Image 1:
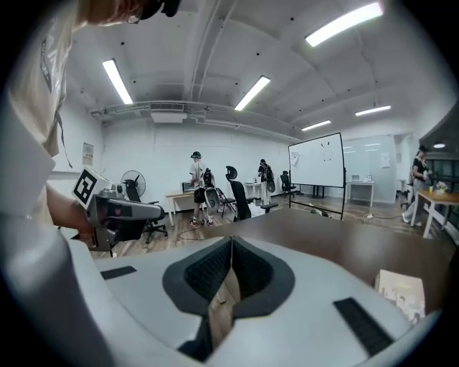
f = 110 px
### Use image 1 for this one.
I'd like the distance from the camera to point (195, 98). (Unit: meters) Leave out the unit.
2.62

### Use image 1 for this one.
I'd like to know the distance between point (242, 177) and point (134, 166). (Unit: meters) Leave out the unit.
3.59

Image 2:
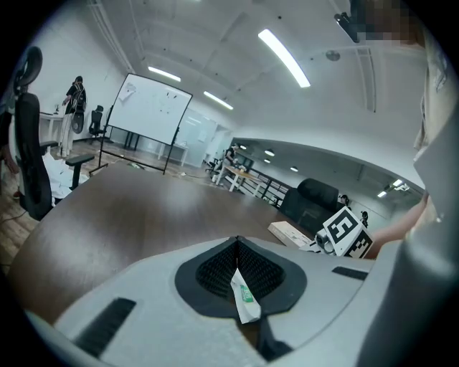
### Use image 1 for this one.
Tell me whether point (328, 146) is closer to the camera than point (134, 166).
yes

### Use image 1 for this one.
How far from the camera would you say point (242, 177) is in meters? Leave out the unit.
3.97

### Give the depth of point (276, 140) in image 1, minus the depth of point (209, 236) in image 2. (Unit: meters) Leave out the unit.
4.35

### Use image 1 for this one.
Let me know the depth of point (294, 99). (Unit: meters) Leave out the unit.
2.95

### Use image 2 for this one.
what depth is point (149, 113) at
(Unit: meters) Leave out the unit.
1.22

